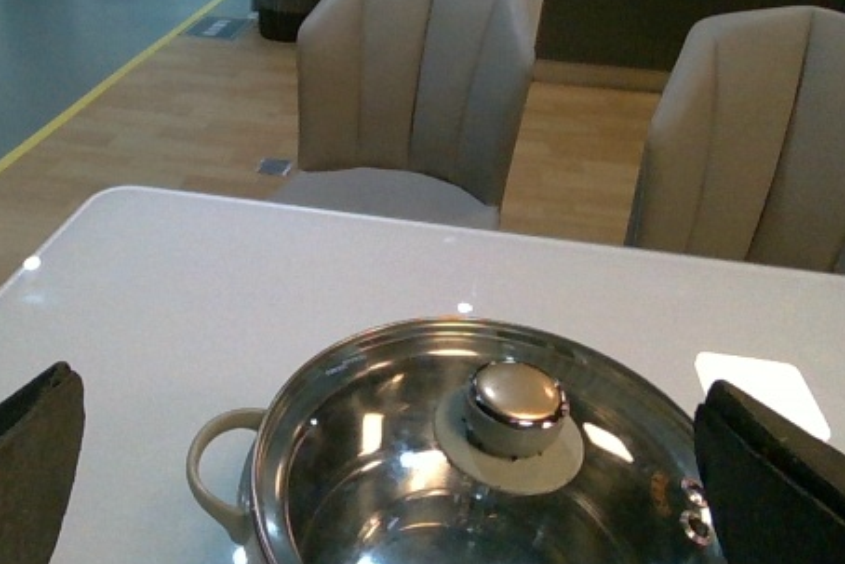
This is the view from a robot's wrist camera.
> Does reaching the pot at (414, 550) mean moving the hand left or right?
Right.
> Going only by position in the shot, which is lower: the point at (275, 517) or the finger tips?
The point at (275, 517).
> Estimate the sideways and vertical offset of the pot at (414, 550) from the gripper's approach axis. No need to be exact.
Right by 0.05 metres and down by 0.29 metres.
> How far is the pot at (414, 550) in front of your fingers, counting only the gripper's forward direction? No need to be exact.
0.20 metres.
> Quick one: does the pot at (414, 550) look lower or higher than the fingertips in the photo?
Lower.
